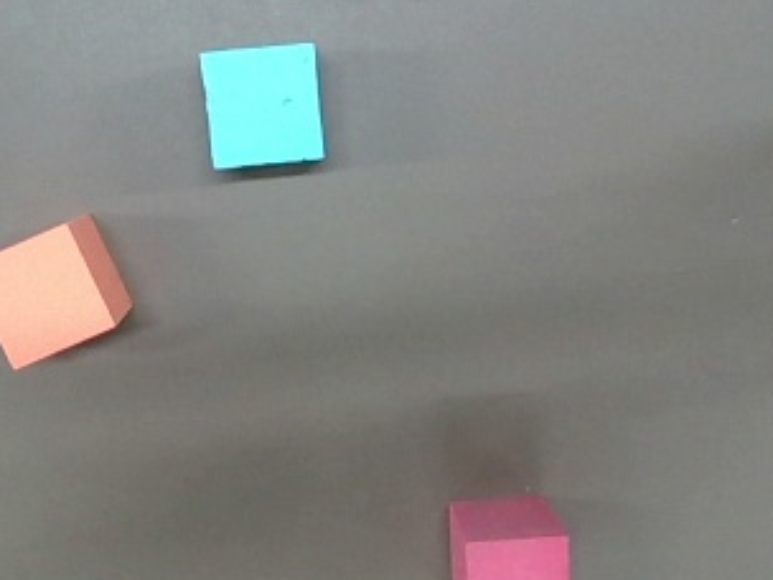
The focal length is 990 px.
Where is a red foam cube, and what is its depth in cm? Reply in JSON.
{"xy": [512, 543], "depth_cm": 54.6}
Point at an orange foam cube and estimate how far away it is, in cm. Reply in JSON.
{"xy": [49, 293], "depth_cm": 51.0}
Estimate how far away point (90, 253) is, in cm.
52.9
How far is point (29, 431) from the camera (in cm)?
58.5
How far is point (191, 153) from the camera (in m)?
0.563
